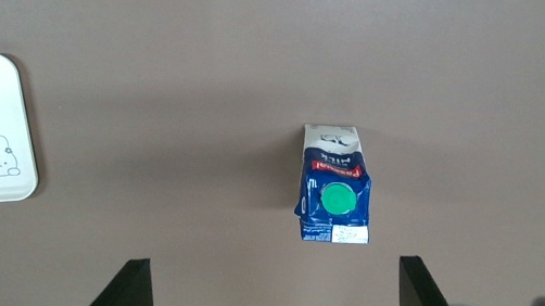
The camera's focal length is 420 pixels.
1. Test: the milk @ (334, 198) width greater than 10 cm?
no
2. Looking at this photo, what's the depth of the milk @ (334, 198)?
Depth: 42.7 cm.
